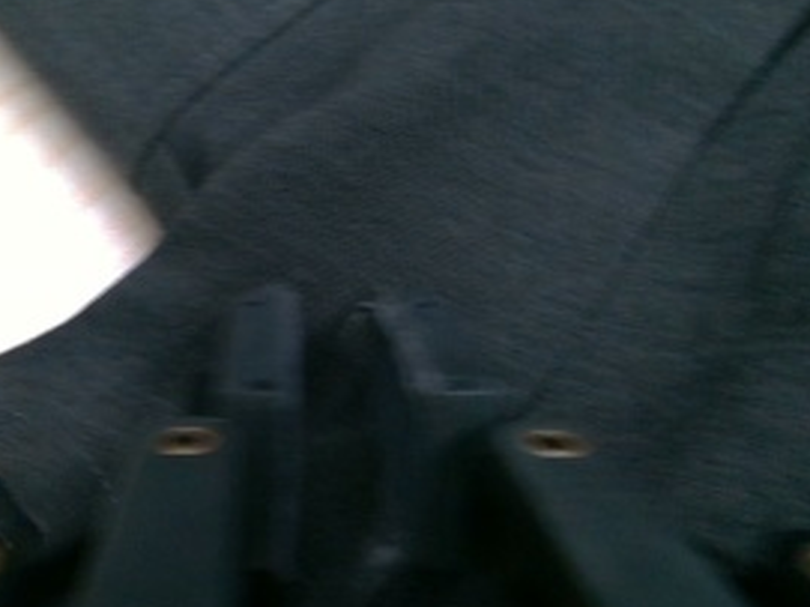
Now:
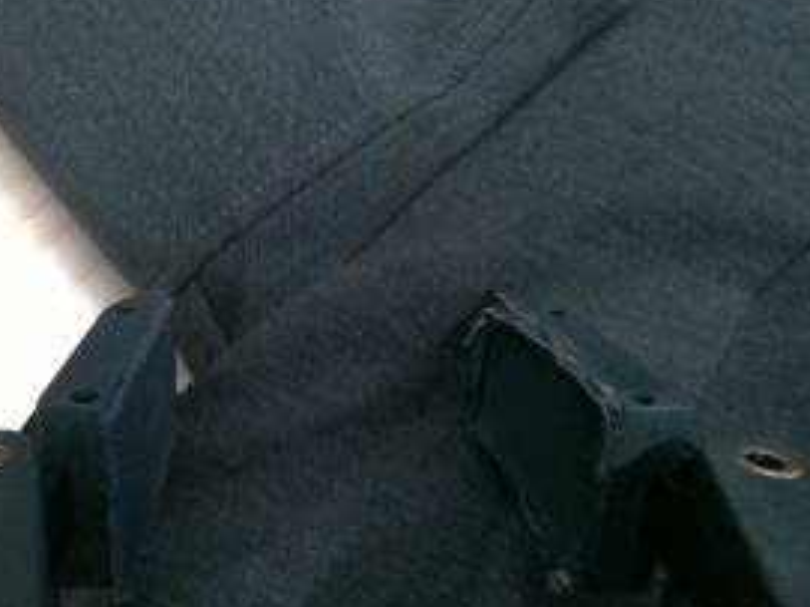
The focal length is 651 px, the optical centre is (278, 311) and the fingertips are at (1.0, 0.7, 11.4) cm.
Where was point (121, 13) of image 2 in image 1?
out of view
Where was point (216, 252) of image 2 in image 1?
[181, 110]
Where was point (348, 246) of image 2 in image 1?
[304, 100]
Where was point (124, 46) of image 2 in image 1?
out of view
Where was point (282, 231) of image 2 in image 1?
[243, 87]
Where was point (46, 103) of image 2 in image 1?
out of view
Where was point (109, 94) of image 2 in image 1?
out of view
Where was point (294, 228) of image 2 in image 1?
[254, 84]
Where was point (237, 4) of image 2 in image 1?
out of view
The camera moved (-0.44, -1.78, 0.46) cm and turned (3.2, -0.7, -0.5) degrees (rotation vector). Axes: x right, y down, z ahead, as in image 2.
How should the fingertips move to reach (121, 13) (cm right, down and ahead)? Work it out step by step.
Match in image 1: out of view, so can't triangulate
Estimated depth ≈ 14.8 cm
Right of the camera = (x − centre x) × depth / focal length = (121 − 278) × 14.8 / 651 = -3.6 cm
Down from the camera = (y − centre y) × depth / focal length = (13 − 311) × 14.8 / 651 = -6.8 cm
From the fingertips = (right, down, depth) − fingertips = (-3.6, -6.8, 14.8) − (1.0, 0.7, 11.4) = (-4.6, -7.5, 3.4) cm
Between the fingers? no
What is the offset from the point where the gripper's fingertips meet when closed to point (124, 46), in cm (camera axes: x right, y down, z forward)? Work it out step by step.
Match in image 1: out of view, so can't triangulate
Estimated depth ≈ 14.4 cm
Right of the camera = (x − centre x) × depth / focal length = (124 − 278) × 14.4 / 651 = -3.4 cm
Down from the camera = (y − centre y) × depth / focal length = (46 − 311) × 14.4 / 651 = -5.9 cm
From the fingertips = (right, down, depth) − fingertips = (-3.4, -5.9, 14.4) − (1.0, 0.7, 11.4) = (-4.4, -6.6, 3.0) cm
Between the fingers? no
